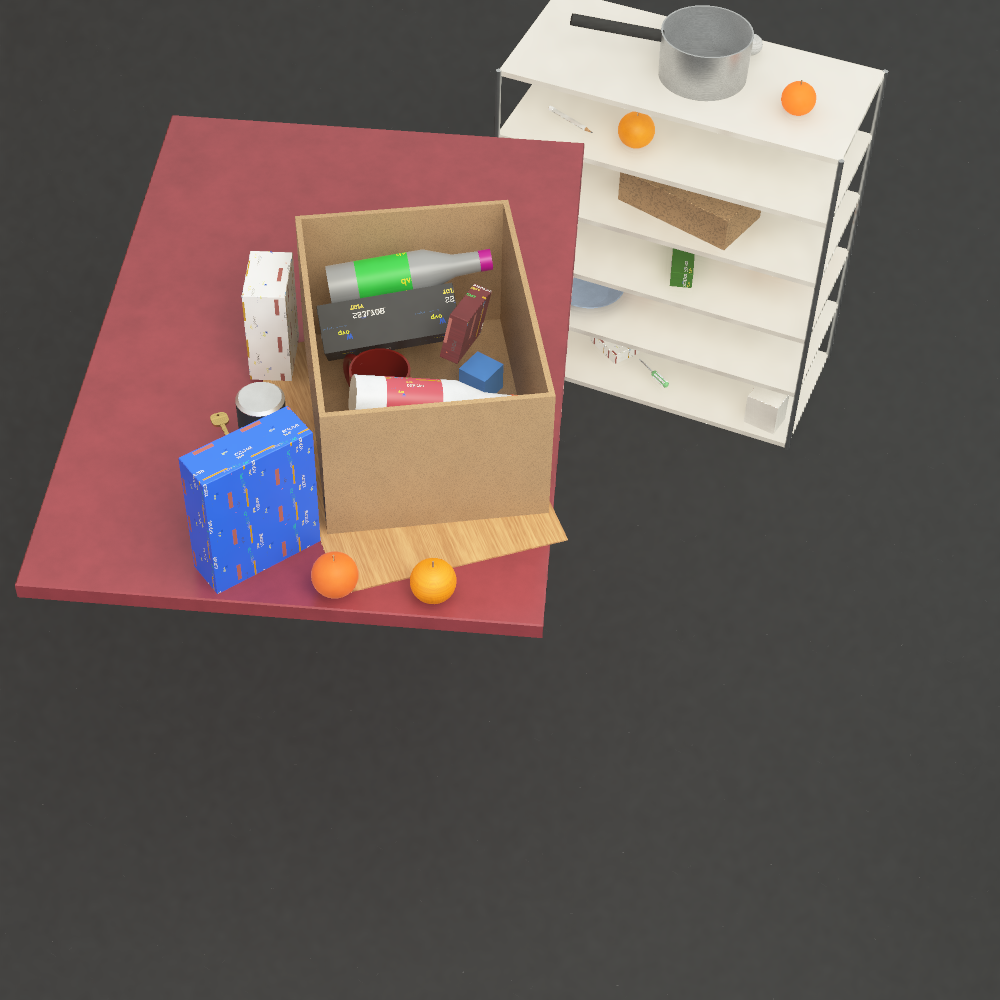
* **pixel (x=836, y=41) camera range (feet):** 16.1
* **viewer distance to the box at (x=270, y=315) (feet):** 8.7
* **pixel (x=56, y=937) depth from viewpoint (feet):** 10.2
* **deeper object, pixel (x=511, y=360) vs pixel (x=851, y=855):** pixel (x=851, y=855)
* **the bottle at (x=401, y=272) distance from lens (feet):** 8.7
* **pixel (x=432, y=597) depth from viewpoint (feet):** 8.0
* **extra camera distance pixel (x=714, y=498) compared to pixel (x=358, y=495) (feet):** 4.3
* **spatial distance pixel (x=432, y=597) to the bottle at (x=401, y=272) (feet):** 1.6
